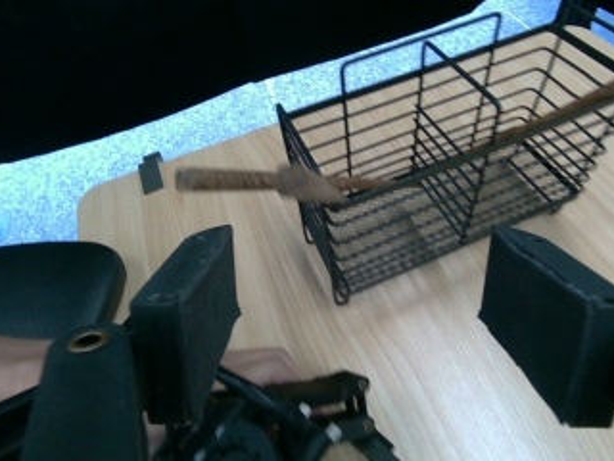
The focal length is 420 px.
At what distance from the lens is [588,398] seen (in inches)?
2.73

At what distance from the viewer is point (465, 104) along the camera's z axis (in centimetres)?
42.9

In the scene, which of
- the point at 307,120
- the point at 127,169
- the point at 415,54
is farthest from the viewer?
the point at 415,54

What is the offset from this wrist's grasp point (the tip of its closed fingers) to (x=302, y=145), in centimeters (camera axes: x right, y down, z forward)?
(-1.6, -5.0, 10.4)

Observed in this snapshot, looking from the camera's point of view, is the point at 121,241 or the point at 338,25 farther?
the point at 338,25

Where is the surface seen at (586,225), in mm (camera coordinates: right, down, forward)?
(225, -4, 325)

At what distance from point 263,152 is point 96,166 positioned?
1.218 meters

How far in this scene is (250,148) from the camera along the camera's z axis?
0.435 meters

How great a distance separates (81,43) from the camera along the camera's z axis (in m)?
0.982

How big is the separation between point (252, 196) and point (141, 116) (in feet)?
3.106

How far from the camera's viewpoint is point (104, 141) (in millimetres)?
1509

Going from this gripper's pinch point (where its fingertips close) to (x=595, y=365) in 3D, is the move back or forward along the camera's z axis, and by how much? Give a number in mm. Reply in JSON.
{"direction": "back", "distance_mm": 45}

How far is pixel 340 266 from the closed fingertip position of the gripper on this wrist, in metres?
0.227

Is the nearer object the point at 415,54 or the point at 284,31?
the point at 284,31

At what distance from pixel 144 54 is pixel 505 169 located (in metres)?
0.979

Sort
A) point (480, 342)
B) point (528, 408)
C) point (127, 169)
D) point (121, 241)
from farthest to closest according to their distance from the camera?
point (127, 169), point (121, 241), point (480, 342), point (528, 408)

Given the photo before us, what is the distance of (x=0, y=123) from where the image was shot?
43.28 inches

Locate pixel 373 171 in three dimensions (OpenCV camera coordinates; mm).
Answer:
(62, -55, 389)

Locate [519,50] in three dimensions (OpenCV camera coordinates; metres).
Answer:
(0.247, -0.209, 0.472)

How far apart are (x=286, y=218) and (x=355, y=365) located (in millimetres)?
145

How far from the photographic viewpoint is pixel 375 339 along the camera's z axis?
299 mm

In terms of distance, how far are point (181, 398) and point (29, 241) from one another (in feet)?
4.799

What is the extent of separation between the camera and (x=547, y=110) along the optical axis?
410 mm

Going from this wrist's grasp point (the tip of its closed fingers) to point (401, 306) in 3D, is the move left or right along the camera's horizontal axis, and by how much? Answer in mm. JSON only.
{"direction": "right", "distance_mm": 58}

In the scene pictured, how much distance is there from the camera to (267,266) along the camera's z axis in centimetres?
35.0

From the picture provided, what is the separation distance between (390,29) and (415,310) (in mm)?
1182

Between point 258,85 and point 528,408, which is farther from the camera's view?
point 258,85
